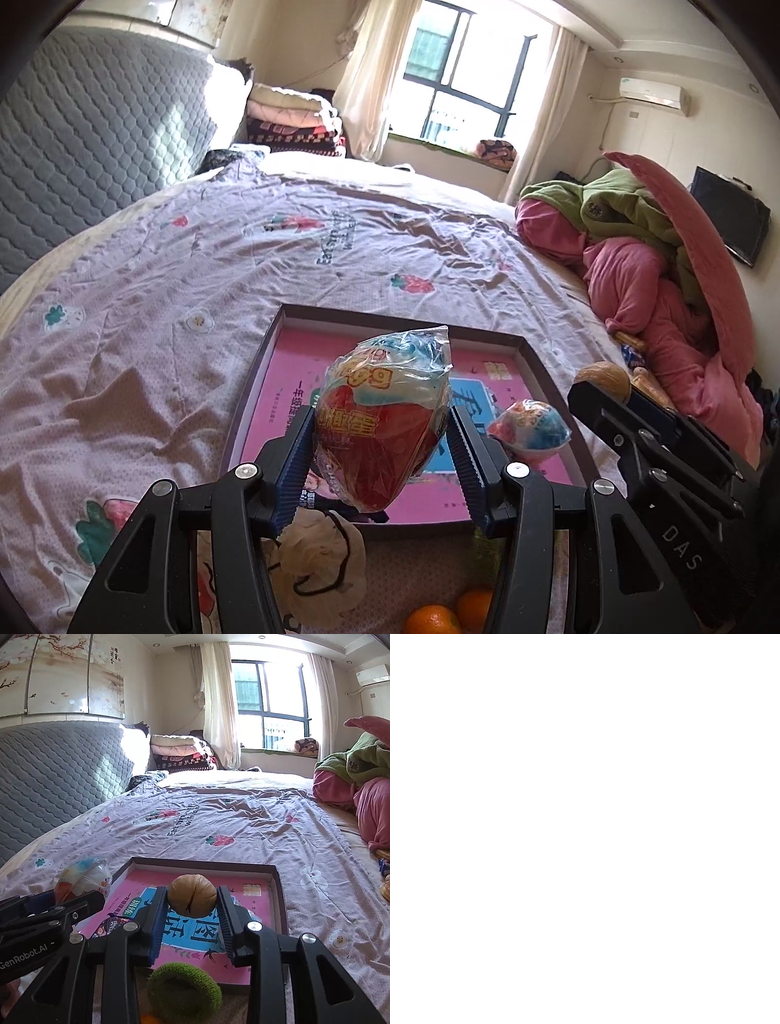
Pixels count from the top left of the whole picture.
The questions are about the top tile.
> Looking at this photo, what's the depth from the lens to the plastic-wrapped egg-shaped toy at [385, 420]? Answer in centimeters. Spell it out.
nine centimetres
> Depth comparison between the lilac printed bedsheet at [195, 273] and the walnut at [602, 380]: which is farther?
the lilac printed bedsheet
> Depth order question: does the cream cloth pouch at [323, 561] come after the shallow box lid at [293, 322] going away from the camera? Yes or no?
no
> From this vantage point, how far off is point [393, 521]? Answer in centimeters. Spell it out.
eighteen centimetres
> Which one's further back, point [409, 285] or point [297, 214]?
point [297, 214]
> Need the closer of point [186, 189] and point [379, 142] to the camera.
point [186, 189]
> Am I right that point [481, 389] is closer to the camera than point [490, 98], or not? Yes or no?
yes
